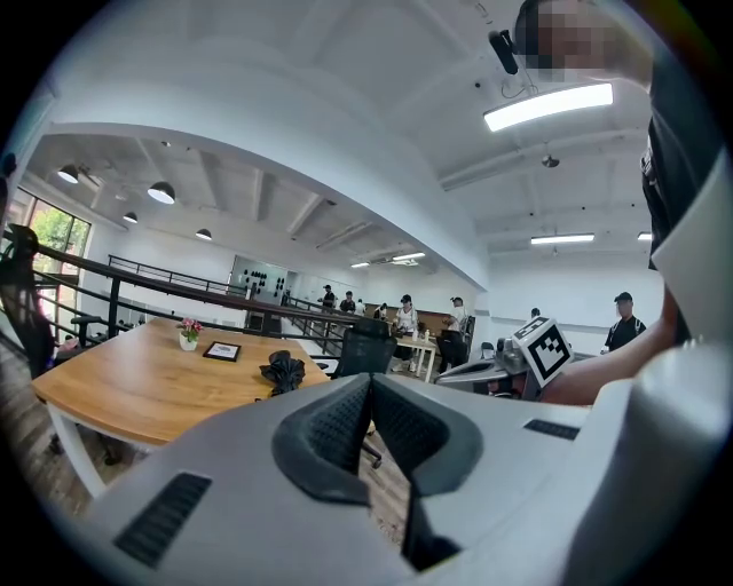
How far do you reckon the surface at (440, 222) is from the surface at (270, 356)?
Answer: 2.95 m
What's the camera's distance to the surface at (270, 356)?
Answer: 0.58 m
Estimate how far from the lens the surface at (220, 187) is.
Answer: 3.50 m
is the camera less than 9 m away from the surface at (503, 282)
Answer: Yes
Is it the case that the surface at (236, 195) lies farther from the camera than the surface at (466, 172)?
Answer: Yes
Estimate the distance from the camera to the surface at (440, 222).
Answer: 2.64 m
